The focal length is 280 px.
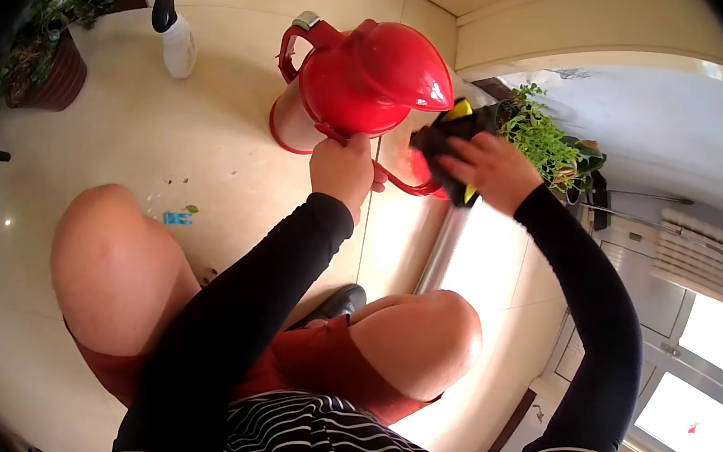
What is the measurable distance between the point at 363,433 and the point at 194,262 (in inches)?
19.97

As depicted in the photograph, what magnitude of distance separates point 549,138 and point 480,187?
41.3cm

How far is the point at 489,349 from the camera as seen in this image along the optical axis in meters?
1.05

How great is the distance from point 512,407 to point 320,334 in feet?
5.84

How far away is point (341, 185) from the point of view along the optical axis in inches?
11.09

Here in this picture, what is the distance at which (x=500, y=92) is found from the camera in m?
0.75

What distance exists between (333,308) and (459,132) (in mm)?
494

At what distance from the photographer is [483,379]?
108.7cm

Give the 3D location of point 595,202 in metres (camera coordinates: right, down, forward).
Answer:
(1.348, -0.180, 1.176)

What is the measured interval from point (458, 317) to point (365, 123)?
273 mm

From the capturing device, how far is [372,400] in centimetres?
32.9

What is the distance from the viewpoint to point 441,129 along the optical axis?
372 mm

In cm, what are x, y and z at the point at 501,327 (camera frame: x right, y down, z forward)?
(60.4, 42.2, 102.6)

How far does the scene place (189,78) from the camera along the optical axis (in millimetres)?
453

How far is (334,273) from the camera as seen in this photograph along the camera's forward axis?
0.69 metres

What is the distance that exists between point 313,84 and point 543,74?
64.9cm

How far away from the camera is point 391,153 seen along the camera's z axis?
0.69 m

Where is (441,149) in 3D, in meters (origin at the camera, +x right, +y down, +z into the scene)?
(0.110, -0.108, 0.367)
